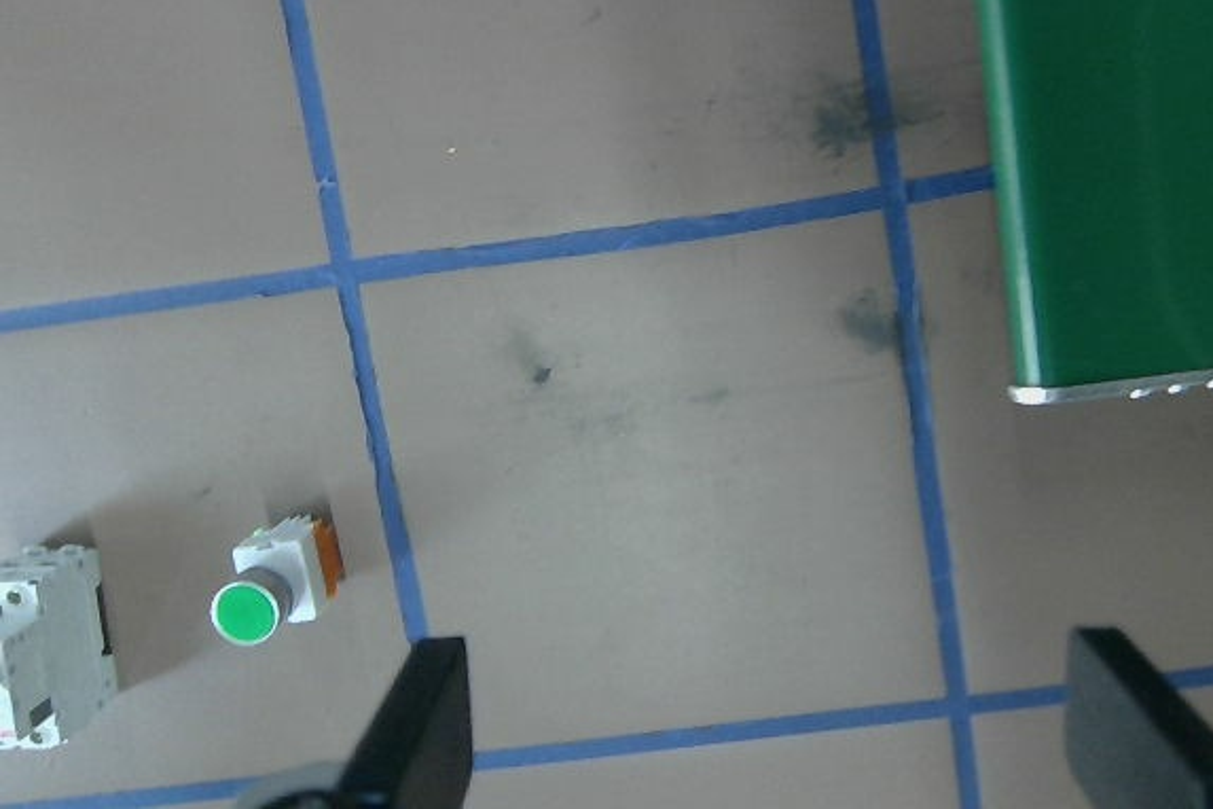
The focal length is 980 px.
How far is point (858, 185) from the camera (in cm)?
41.8
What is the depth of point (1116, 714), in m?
0.127
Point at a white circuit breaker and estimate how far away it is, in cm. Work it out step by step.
Location: (58, 676)
Edges: (58, 549), (58, 744)
Size in pixels = 744 - 549 = 195 px
Physical size ≈ 8.3 cm
Distance = focal length × physical size / size in pixels = 980 × 8.3 / 195 = 41.7 cm
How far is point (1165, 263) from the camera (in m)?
0.350
